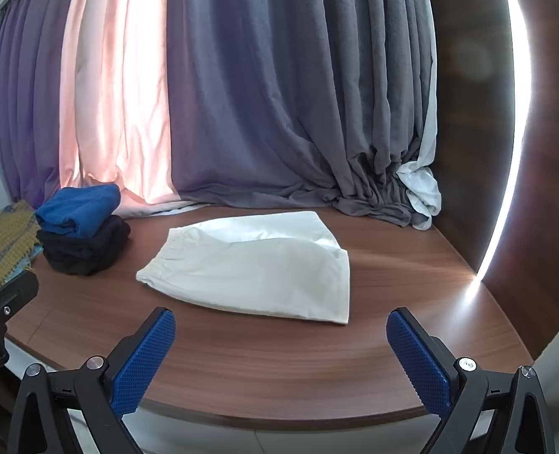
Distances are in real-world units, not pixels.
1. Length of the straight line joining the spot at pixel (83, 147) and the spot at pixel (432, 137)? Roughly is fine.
0.95 meters
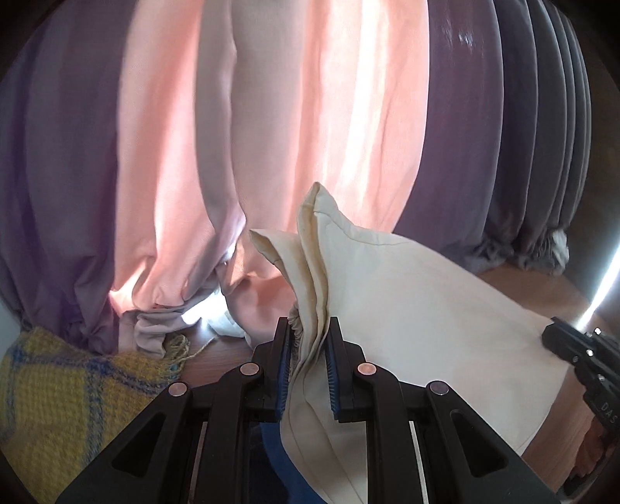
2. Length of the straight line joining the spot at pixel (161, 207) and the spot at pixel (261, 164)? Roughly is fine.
0.16 meters
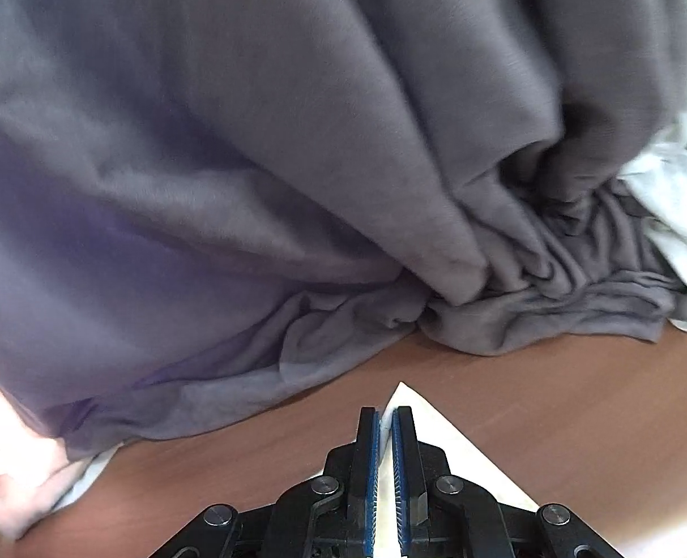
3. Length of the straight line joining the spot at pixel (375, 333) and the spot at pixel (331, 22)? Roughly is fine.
0.26 meters
